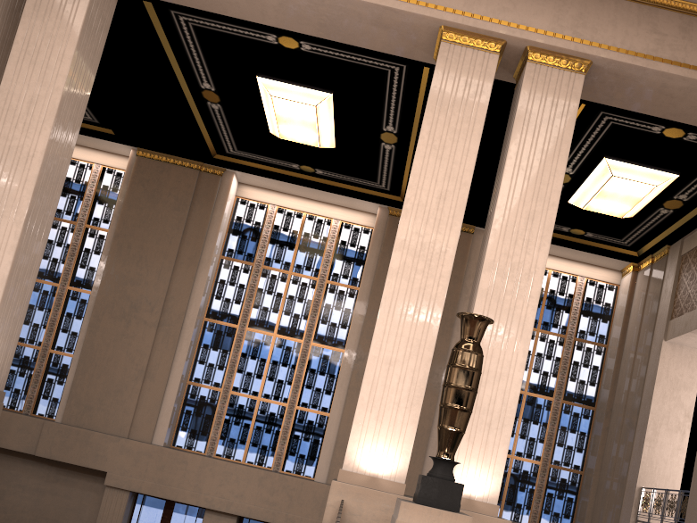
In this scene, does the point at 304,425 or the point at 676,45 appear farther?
the point at 304,425

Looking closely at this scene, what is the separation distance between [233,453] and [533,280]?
8773mm

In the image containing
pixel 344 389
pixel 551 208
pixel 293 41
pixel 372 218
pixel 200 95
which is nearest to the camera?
pixel 551 208

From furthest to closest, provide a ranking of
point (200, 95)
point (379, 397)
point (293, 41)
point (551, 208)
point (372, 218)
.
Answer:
point (372, 218) → point (200, 95) → point (293, 41) → point (551, 208) → point (379, 397)

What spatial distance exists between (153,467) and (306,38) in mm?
8320

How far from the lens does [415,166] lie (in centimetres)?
919

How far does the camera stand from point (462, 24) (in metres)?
9.45

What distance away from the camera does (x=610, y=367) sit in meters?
15.5

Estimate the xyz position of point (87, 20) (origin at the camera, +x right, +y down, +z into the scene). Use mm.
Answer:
(-3021, -2760, 9746)

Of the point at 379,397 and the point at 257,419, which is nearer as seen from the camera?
the point at 379,397

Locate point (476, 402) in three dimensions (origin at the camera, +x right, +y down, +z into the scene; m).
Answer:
(1.41, 1.54, 8.51)

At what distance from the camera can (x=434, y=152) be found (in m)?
9.24

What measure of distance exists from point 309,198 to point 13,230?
8.39 m

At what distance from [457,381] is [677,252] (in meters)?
8.45

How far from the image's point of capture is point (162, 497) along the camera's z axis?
14.3 m

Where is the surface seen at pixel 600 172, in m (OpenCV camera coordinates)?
(3.92, -1.37, 12.36)

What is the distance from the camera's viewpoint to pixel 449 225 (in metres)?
9.02

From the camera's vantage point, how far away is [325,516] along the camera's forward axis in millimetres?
7928

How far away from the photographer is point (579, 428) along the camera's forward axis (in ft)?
51.3

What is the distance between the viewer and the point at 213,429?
15.6 m

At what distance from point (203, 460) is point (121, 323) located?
126 inches

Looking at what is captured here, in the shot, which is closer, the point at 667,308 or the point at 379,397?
the point at 379,397

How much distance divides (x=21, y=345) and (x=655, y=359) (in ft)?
40.2
